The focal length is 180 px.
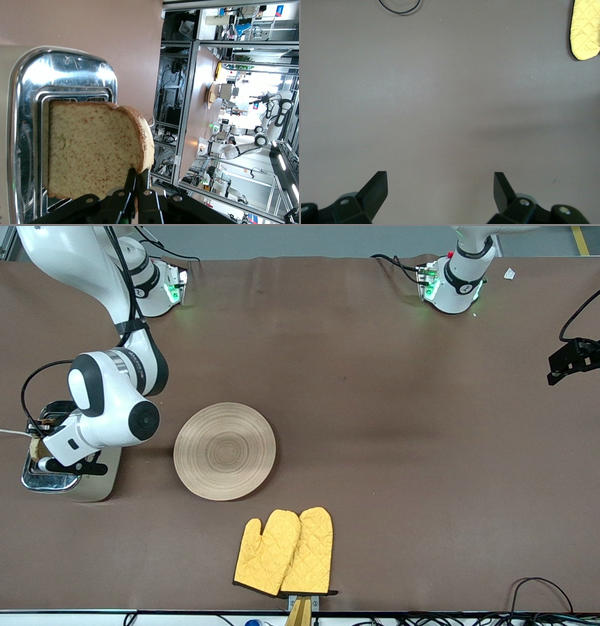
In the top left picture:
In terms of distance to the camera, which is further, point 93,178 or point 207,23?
point 207,23

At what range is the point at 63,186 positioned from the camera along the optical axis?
0.626 ft

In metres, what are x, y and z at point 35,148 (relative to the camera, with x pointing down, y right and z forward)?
(0.036, -0.119, 0.184)

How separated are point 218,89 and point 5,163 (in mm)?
2646

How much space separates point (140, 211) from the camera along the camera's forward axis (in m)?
0.092

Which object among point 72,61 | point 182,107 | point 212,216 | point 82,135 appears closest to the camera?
point 212,216

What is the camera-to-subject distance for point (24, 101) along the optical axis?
167 mm

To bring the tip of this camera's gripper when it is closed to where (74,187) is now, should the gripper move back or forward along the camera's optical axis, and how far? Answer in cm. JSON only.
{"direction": "forward", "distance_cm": 1.9}

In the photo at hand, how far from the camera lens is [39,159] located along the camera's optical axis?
0.191 meters

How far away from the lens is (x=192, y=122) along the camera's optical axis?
1579 millimetres

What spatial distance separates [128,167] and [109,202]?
47mm

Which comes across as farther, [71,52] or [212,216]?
[71,52]

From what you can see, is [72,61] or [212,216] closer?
[212,216]

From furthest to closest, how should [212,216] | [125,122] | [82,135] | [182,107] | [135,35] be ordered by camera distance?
[182,107]
[135,35]
[82,135]
[125,122]
[212,216]

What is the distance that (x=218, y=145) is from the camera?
1960mm

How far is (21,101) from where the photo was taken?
0.543 ft

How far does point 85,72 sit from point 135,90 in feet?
1.455

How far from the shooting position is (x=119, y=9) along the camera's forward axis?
512 millimetres

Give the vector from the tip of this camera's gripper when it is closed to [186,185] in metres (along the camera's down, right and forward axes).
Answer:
(0.617, 0.341, 1.510)

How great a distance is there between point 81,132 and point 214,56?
6.510ft

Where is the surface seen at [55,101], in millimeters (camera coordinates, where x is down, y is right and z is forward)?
(-12, -102, 193)

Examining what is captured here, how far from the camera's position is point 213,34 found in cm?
167.2

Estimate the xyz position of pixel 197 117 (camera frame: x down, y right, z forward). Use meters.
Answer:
(0.048, 0.434, 1.697)

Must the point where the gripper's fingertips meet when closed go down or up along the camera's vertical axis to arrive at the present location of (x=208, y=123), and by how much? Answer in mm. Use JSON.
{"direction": "down", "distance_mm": 79}

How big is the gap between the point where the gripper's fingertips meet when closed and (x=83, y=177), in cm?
5.7

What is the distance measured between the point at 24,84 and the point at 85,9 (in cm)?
33.0

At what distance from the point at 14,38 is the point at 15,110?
21.2 cm
